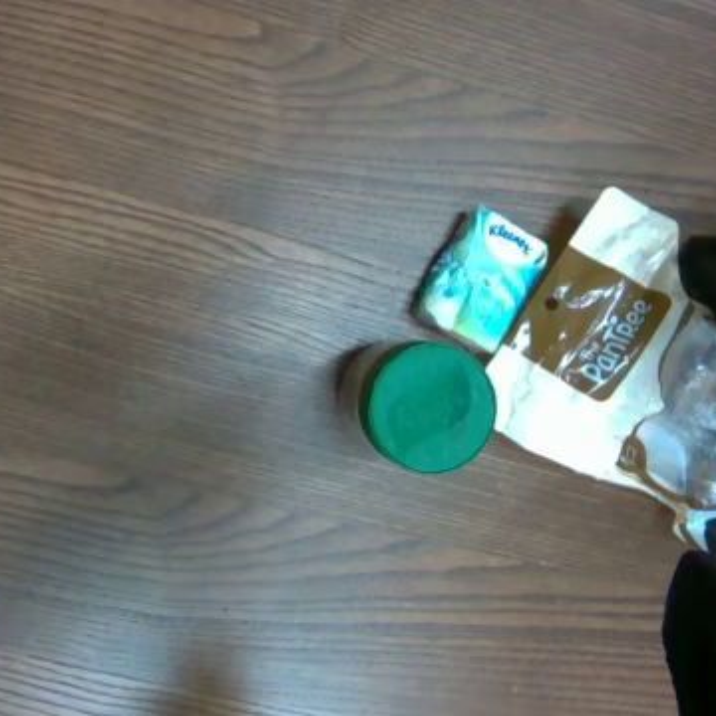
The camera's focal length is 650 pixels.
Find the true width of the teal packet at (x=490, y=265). approximately 56 mm
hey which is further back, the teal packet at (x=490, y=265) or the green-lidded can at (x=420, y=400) the teal packet
